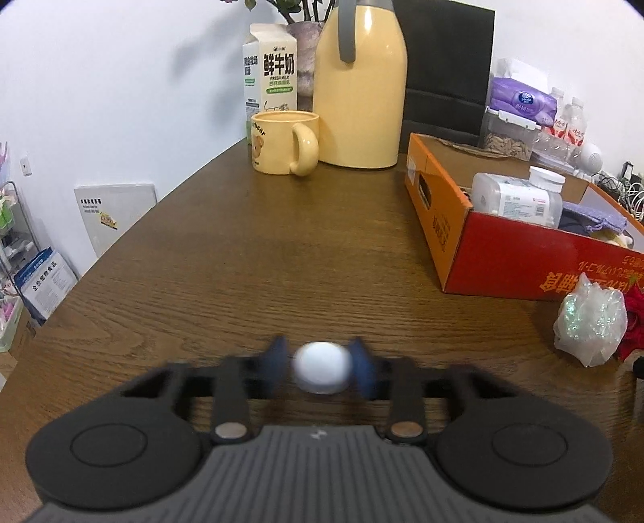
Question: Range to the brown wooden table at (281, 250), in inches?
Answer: The depth is 9.9 in.

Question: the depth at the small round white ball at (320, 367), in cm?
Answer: Estimated at 14.5 cm.

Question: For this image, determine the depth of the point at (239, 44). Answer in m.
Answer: That's 0.519 m.

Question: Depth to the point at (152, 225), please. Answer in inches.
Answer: 11.1 in.

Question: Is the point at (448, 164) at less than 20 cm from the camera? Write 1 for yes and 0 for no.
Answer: 0

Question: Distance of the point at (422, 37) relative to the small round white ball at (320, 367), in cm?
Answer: Best guess: 54.9 cm.

